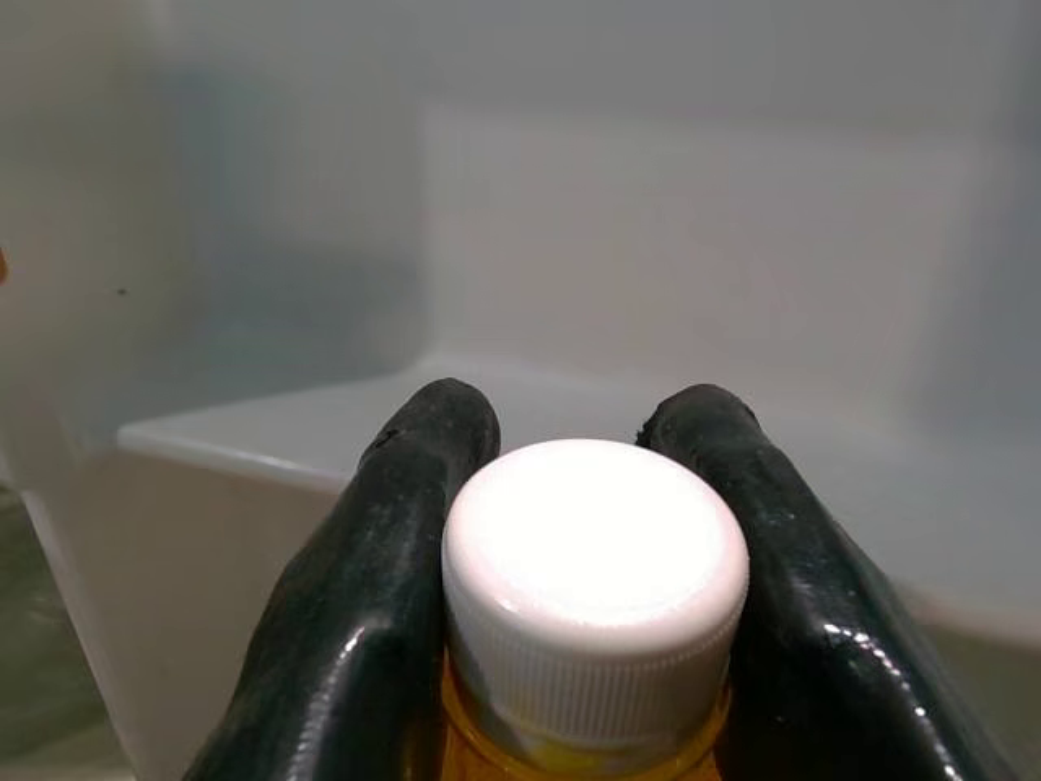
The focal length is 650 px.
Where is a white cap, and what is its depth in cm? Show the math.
Pixel: (594, 560)
Edge pixels: (448, 606), (742, 606)
Size in the image = 742 - 448 = 294 px
True size ≈ 2.6 cm
Depth = focal length × true size / size in the image = 650 × 2.6 / 294 = 5.7 cm
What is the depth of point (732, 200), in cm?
19.0
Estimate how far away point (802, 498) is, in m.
0.066
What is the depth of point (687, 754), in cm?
6.1
